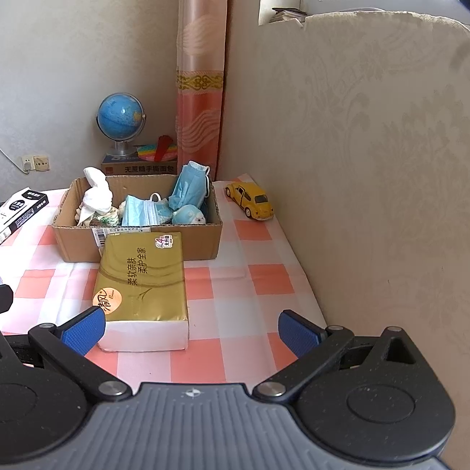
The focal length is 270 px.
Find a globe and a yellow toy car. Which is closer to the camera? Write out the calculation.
Globe: at (120, 113), depth: about 96.7 cm
Yellow toy car: at (249, 196), depth: about 46.0 cm
Comparison: 46.0 < 96.7
Closer to the camera: yellow toy car
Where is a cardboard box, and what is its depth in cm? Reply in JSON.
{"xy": [201, 240], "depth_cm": 35.3}
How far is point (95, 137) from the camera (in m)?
1.196
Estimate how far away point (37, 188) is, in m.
1.317
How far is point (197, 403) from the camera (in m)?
0.052
